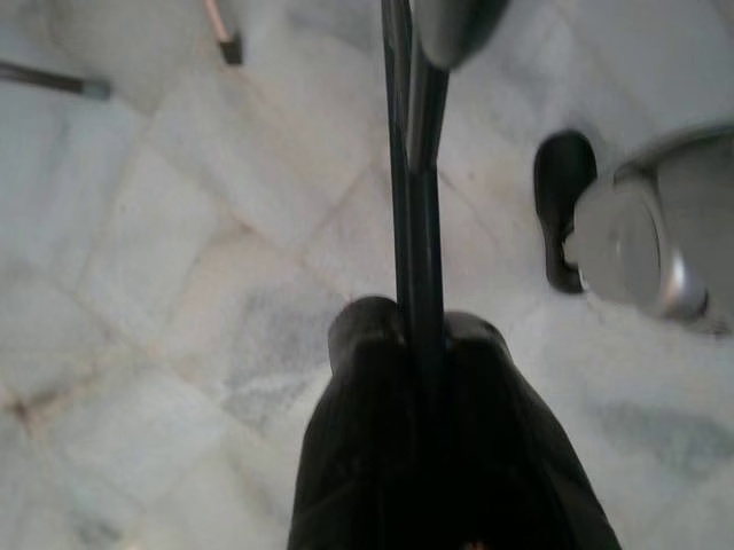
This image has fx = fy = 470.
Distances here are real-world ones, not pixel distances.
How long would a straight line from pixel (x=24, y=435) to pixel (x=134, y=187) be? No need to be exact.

Roughly 46 centimeters in a straight line.

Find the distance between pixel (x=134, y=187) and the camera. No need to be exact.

Around 64 centimeters.

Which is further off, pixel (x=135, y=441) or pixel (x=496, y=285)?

Pixel (x=135, y=441) is further.

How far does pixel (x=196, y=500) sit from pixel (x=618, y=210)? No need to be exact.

Close to 73 centimeters.

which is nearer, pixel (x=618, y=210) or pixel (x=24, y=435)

That's pixel (x=618, y=210).

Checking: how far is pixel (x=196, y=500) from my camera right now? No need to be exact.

Close to 72 centimeters.

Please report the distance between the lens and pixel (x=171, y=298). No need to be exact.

Estimated at 66 centimeters.

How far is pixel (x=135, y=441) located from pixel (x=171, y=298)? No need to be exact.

My estimate is 25 centimeters.

